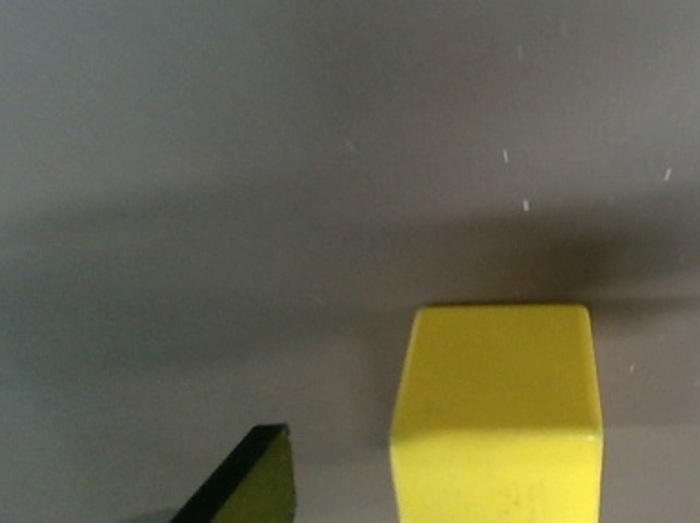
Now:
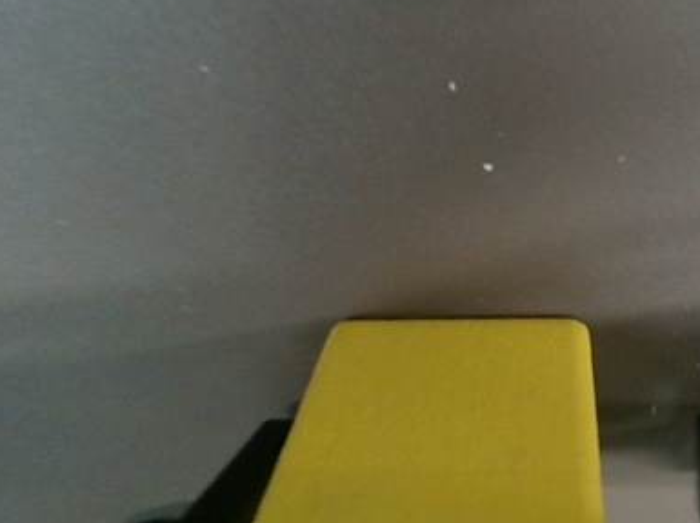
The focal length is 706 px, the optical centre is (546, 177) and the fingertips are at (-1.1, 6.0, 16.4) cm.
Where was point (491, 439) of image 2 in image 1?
[530, 376]
